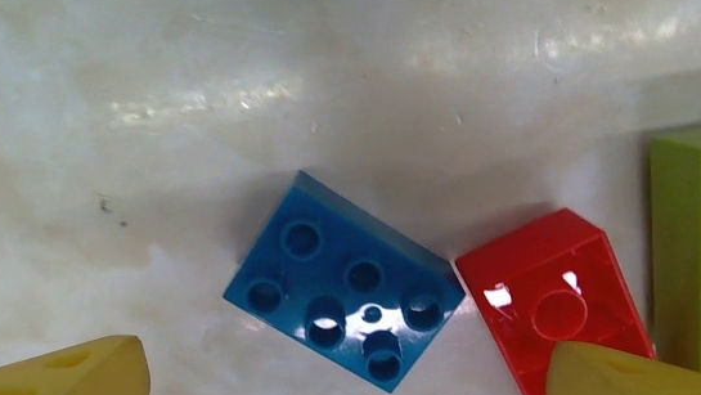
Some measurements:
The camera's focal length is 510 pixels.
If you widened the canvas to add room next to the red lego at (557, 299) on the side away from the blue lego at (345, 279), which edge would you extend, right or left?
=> Right
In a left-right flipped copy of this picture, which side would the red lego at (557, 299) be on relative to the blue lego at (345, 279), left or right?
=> Left
